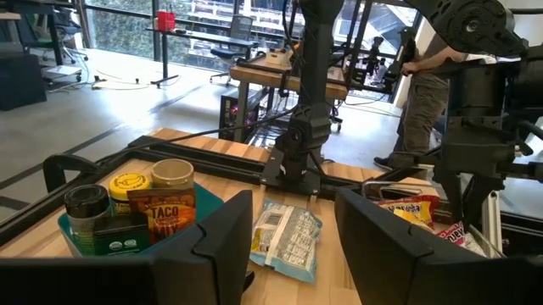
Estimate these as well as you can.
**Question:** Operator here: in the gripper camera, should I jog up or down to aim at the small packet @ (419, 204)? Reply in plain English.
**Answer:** Judging by the wrist camera, the tool tip reaches alignment with the small packet @ (419, 204) by moving down.

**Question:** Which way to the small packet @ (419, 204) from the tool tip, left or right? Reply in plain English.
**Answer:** In the photo, the small packet @ (419, 204) is found to the right of the gripper.

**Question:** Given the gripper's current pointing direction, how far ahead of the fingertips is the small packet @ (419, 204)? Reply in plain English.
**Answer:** The approach-axis offset between the TCP and the small packet @ (419, 204) is 312 mm.

